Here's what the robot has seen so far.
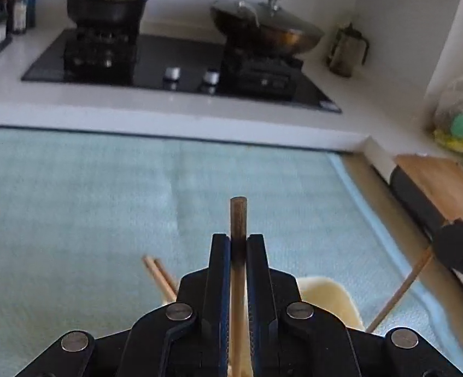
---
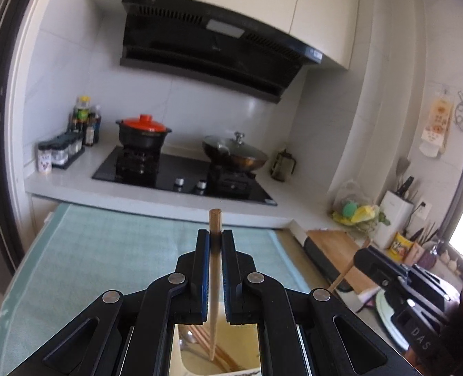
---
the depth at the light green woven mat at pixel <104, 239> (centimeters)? 49 cm
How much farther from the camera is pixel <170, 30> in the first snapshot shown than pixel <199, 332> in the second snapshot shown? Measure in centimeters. 75 cm
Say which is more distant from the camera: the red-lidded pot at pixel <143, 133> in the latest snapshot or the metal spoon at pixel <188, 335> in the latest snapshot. the red-lidded pot
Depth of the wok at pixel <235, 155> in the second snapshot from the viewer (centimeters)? 85 cm
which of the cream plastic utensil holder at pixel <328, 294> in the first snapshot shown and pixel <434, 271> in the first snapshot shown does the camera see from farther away pixel <434, 271> in the first snapshot shown
